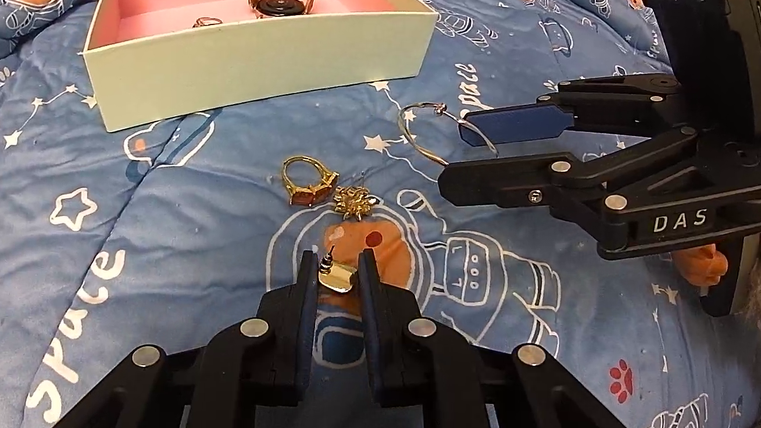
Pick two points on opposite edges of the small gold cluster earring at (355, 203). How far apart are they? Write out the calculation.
Physical size ≈ 1.7 cm
Edge pixels: (335, 203), (375, 203)
Size in the image = 375 − 335 = 40 px
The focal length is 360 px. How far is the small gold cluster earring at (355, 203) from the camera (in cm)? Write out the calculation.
Distance from the camera = focal length × physical size / size in the image = 360 × 1.7 / 40 = 15.3 cm
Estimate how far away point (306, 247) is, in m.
0.133
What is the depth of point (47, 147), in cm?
13.4
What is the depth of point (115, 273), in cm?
11.0
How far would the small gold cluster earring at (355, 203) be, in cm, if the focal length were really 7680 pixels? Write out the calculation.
Distance from the camera = focal length × physical size / size in the image = 7680 × 1.7 / 40 = 326.4 cm
